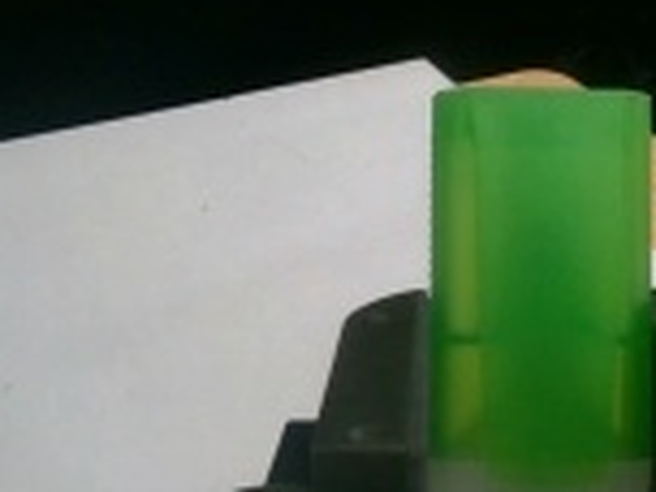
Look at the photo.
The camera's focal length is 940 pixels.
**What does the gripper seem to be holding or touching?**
It seems to be holding or touching a see-through green object with straight sides.

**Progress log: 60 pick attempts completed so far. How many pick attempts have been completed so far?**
60 pick attempts

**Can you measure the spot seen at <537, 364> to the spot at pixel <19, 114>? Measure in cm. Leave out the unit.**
81.5

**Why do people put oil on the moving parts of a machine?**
Oil reduces friction and wear so that the parts move smoothly.

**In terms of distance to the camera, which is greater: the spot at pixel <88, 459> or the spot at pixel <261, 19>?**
spot at pixel <261, 19>

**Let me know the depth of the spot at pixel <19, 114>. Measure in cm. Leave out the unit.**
84.6

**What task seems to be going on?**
Handling a small object

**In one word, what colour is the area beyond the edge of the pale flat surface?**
Black

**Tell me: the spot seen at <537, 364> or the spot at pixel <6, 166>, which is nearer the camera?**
spot seen at <537, 364>

